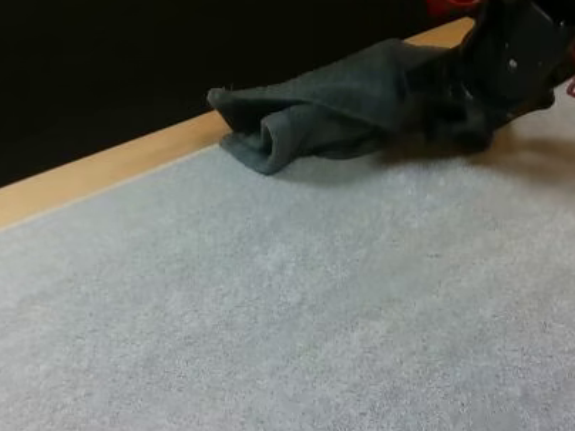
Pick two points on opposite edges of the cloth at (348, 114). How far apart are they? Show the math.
Physical span ≈ 7.7 cm
Edges: (342, 60), (354, 155)
Span in pixels = √((354 - 342)² + (155 - 60)²) = 96 px
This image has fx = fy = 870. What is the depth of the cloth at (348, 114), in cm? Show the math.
Depth = focal length · physical span / span in pixels = 870 · 7.7 / 96 = 69.8 cm
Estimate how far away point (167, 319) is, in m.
0.583
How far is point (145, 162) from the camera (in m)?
0.716
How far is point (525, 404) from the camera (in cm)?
53.6
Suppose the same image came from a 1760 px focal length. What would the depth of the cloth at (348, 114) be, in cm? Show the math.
Depth = focal length · physical span / span in pixels = 1760 · 7.7 / 96 = 141.2 cm
